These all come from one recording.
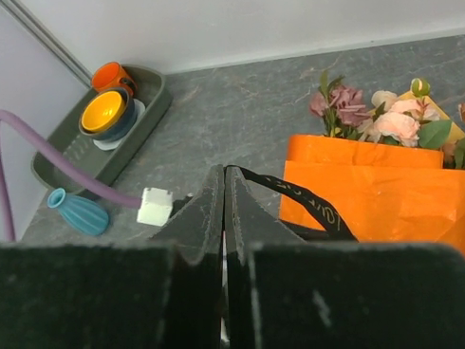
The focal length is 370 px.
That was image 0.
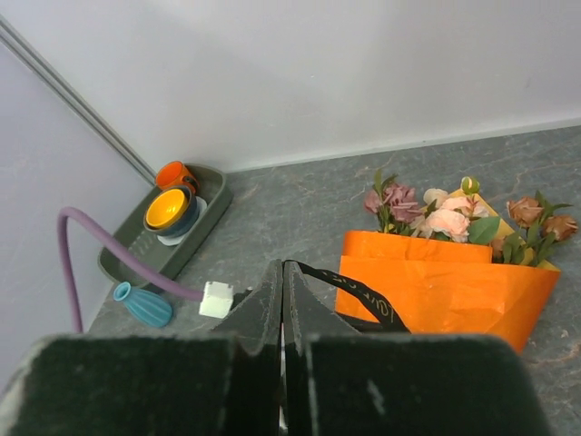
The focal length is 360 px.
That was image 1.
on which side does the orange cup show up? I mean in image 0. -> left
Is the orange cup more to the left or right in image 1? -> left
